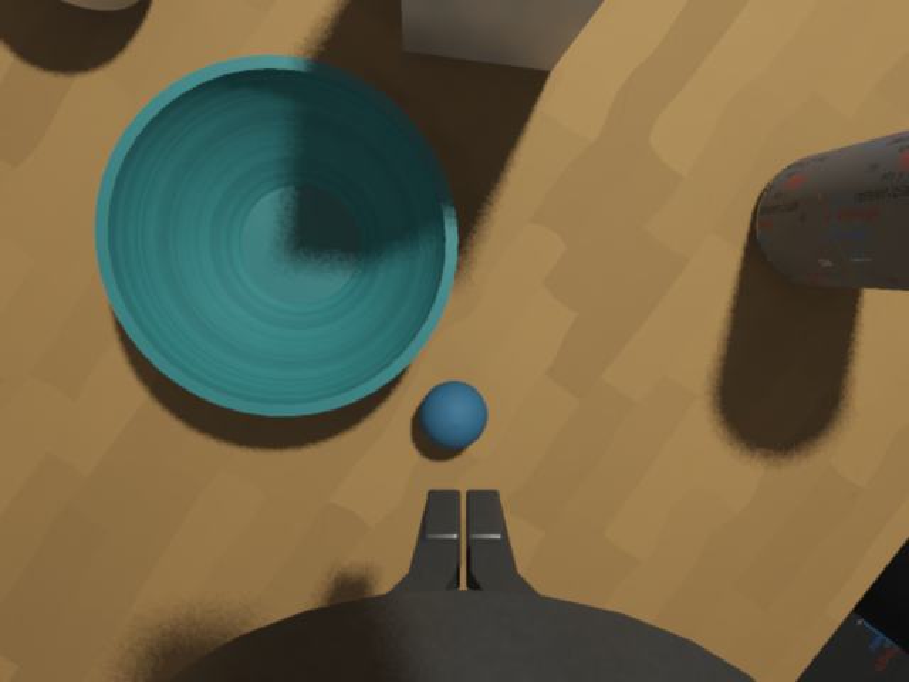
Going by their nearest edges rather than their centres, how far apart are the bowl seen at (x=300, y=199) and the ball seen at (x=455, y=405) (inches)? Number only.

1.0

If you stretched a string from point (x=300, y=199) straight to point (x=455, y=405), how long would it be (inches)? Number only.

3.9

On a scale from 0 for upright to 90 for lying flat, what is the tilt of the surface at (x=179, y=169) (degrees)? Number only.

39

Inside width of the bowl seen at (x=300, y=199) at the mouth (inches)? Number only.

4.3

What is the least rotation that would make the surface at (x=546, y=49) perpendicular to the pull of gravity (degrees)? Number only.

90

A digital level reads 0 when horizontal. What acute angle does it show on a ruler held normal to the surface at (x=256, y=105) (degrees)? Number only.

36

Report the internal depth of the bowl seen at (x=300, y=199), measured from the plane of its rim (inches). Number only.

1.6

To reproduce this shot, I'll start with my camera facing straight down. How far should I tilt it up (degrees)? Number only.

8

